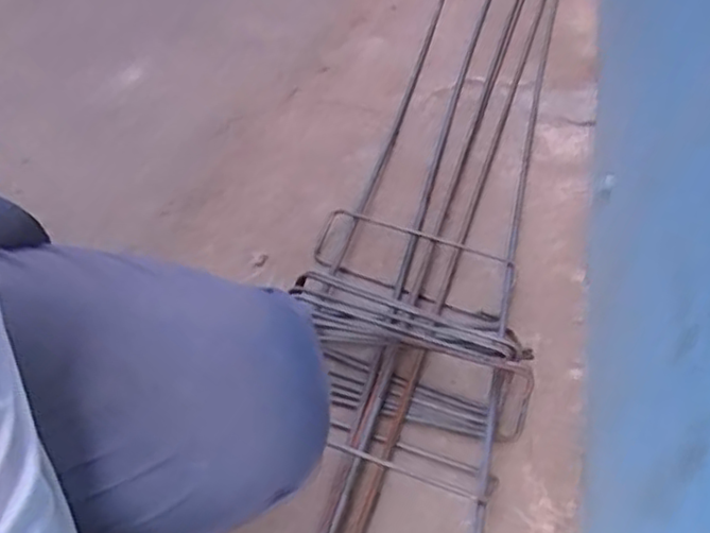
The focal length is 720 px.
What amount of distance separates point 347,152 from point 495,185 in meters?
0.226

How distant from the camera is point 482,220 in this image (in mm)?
1009

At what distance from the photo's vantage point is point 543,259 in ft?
3.139

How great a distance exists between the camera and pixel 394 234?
933 mm

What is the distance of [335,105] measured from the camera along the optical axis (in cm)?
119.8

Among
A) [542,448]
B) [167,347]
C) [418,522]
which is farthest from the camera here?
[542,448]

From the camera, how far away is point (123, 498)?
1.170 ft

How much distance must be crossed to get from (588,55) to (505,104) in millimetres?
250

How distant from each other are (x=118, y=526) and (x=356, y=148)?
0.799 meters

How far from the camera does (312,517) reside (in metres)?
0.643

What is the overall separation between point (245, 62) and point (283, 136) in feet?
0.891

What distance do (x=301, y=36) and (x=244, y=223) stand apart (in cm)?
56.2

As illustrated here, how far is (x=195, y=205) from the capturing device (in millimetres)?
975

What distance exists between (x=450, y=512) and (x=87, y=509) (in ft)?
1.319

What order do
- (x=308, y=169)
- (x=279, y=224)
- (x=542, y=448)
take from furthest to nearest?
(x=308, y=169)
(x=279, y=224)
(x=542, y=448)

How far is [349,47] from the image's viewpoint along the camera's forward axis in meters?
1.347

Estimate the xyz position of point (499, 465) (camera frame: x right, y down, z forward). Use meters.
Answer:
(0.143, 0.198, 0.717)

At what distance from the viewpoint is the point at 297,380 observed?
378 mm

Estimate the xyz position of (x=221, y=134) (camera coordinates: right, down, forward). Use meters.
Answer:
(-0.206, -0.204, 1.113)

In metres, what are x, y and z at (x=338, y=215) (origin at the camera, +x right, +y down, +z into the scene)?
(-0.022, -0.067, 0.941)

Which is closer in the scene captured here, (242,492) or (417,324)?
(242,492)

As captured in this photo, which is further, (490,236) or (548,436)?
(490,236)

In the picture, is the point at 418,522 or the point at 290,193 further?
the point at 290,193
